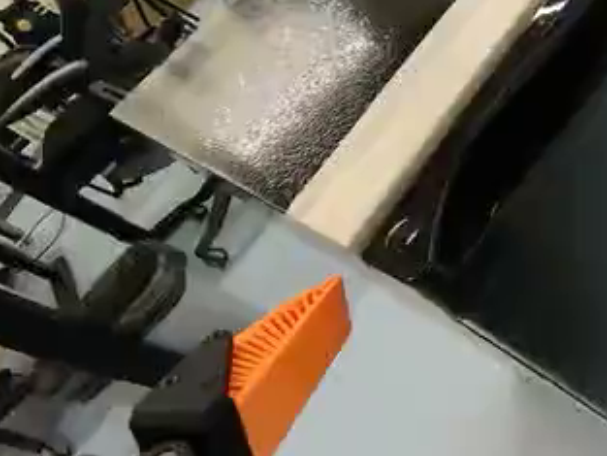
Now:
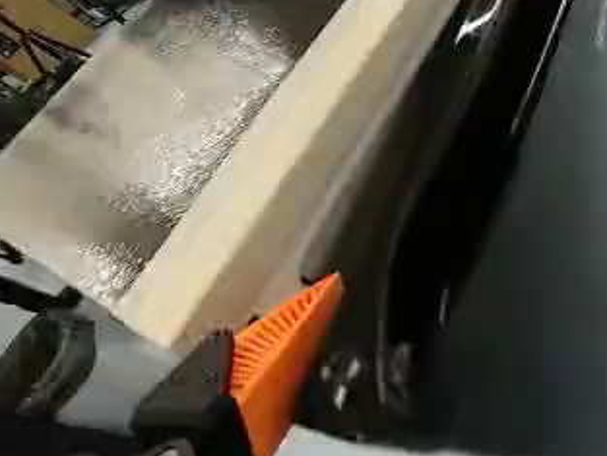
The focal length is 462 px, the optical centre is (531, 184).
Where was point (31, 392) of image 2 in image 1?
[127, 312]
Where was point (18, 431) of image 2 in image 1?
[110, 347]
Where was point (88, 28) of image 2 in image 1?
out of view
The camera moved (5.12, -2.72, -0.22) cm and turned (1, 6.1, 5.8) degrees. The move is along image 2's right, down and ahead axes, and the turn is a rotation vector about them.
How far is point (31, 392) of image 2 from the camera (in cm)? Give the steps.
In image 1: (127, 312)
Lens distortion: too large to triangulate
Depth by eye ≈ 87.5 cm
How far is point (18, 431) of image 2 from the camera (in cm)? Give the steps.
In image 1: (110, 347)
Lens distortion: too large to triangulate
Depth by eye ≈ 78.8 cm
